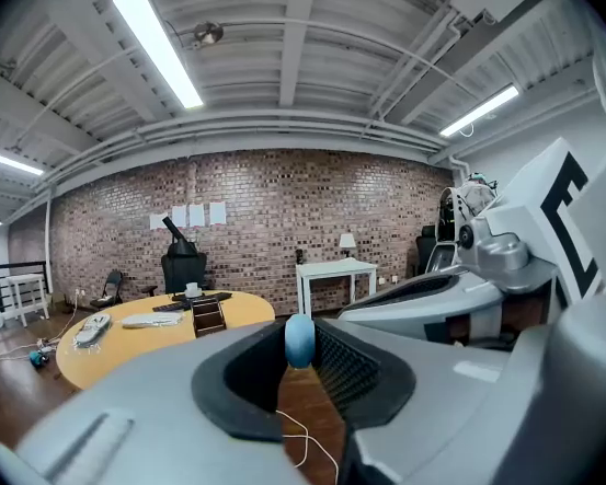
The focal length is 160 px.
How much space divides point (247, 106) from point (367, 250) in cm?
271.0

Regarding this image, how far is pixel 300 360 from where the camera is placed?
0.092 metres

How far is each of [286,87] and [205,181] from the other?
1557 mm

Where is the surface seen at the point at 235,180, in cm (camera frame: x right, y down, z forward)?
(-91.7, -84.9, 205.4)

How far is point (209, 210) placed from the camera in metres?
1.995

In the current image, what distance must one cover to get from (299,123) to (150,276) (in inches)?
115.59

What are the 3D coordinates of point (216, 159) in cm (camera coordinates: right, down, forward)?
(-121.0, -117.5, 200.6)

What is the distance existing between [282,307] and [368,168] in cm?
247.6

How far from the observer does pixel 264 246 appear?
211.9 centimetres

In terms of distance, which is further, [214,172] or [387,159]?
[387,159]

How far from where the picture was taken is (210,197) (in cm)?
199.7

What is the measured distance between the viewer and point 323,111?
6.795 ft

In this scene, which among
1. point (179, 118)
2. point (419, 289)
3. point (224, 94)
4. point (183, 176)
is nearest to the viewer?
point (419, 289)

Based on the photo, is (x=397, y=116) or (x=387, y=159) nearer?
(x=397, y=116)

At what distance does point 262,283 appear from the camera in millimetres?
2111

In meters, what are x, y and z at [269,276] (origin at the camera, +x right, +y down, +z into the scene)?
(-0.447, 0.450, 2.126)

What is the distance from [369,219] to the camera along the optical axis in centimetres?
239.2

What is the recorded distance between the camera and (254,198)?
2.099 metres

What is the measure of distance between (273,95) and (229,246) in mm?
2120

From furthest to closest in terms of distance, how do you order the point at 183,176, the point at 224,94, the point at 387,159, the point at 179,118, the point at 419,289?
the point at 387,159 → the point at 183,176 → the point at 224,94 → the point at 179,118 → the point at 419,289

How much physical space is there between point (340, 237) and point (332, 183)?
784mm

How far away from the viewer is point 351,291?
7.397 ft

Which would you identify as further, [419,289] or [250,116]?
[250,116]
